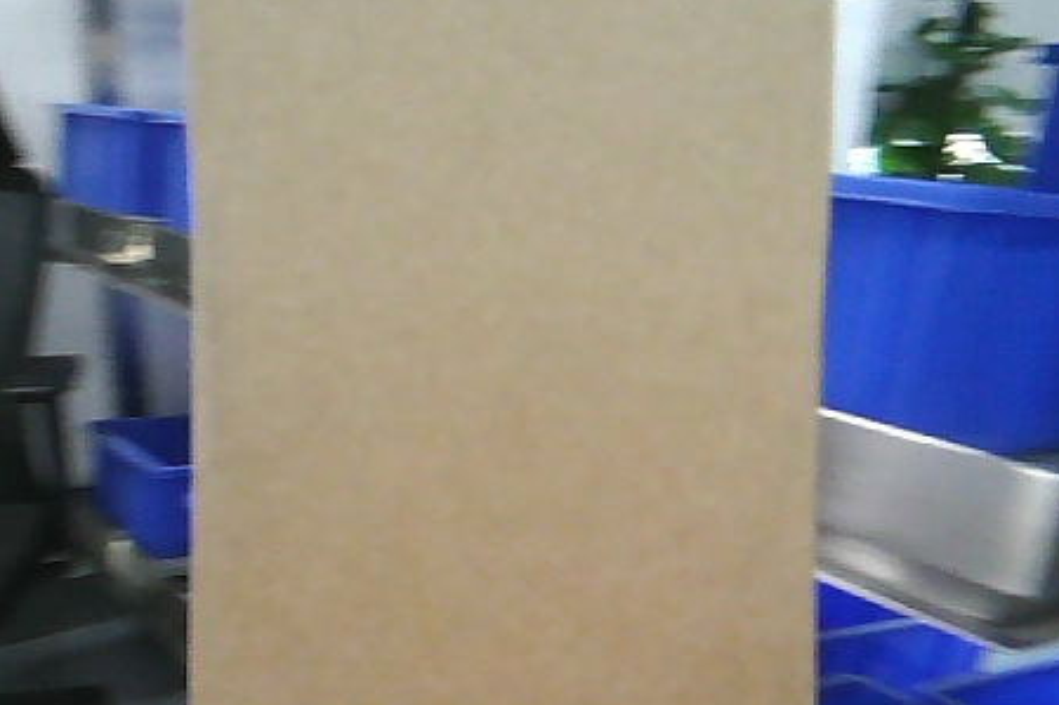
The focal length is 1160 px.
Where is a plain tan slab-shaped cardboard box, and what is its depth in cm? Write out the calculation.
Position in the image: (512, 234)
Edges: (199, 523), (810, 523)
Apparent span = 810 - 199 = 611 px
True span ≈ 4.6 cm
Distance = focal length × true span / apparent span = 1160 × 4.6 / 611 = 8.7 cm
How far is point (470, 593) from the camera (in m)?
0.086
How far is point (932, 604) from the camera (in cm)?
75.1
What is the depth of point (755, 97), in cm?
8.5
